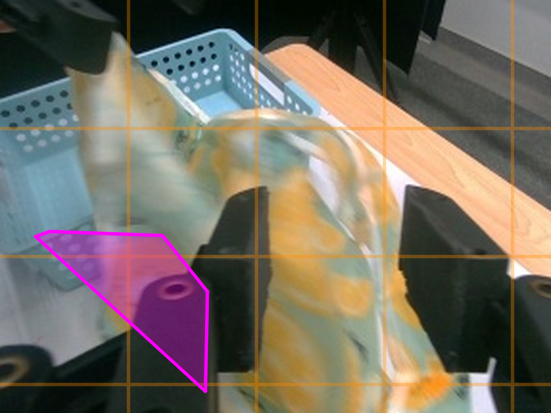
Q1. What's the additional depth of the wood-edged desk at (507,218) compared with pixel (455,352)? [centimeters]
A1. 35.8

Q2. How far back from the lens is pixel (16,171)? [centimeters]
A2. 45.2

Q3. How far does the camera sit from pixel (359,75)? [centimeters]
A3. 172.0

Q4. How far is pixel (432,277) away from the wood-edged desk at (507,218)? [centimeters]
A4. 41.2

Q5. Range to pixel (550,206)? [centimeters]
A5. 121.6

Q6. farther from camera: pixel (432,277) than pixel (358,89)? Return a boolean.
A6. False

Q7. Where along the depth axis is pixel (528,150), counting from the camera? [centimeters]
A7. 136.1

